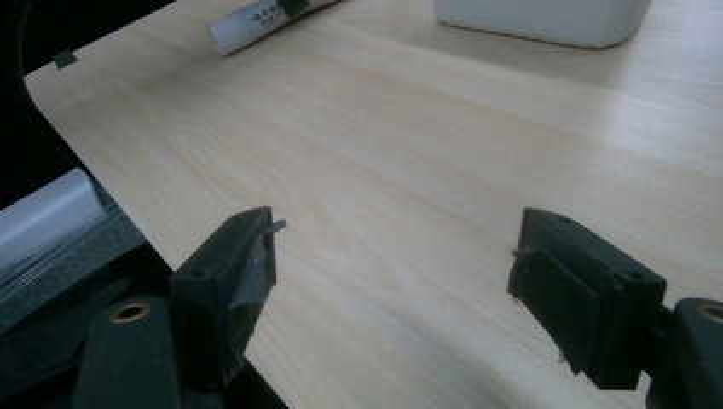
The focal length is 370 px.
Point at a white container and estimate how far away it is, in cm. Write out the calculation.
Position in the image: (580, 23)
Edges: (449, 23), (638, 23)
Size in the image = 638 - 449 = 189 px
Physical size ~ 12.5 cm
Distance = focal length * physical size / size in the image = 370 * 12.5 / 189 = 24.5 cm
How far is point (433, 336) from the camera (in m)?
0.145
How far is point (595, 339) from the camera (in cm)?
7.0
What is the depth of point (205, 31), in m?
0.389
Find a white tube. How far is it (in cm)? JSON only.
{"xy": [260, 19], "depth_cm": 33.6}
